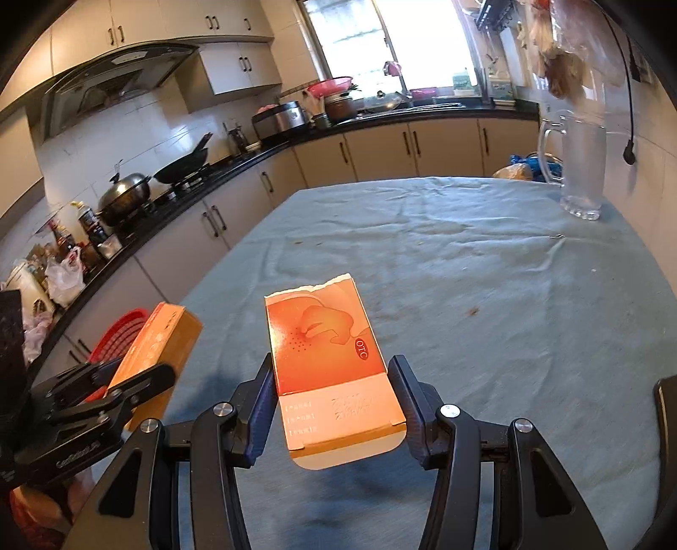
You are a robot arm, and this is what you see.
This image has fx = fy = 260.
Width-wise, the orange cardboard box seen at (342,413) comes in at 4.5 cm.
The orange cardboard box seen at (342,413) sits 9.0 cm from the camera.
